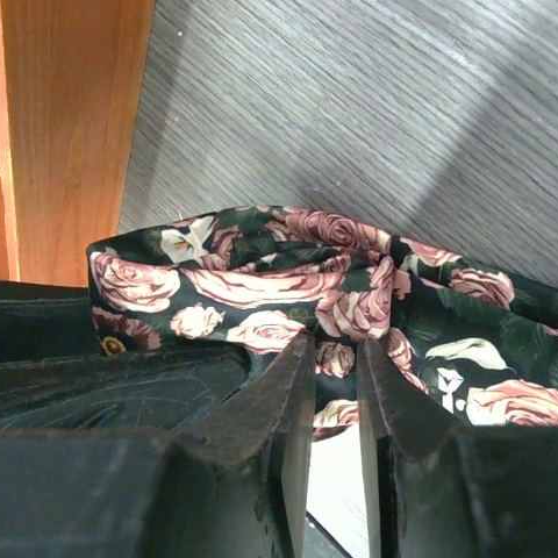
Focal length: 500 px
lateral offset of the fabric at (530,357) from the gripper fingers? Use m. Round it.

0.05 to the right

